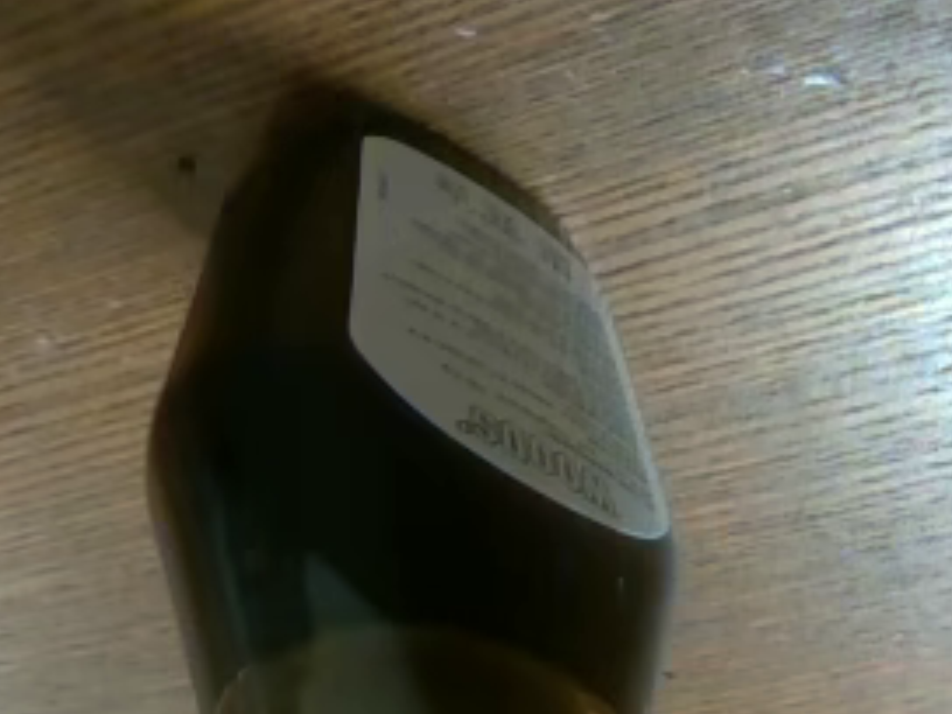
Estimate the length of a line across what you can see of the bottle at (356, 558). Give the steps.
True span ≈ 4.7 cm
Endpoints: (166, 558), (673, 558)
Span in the image = 673 − 166 = 507 px
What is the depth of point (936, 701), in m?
0.198
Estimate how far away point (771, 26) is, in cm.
13.3
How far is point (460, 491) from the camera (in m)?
0.092
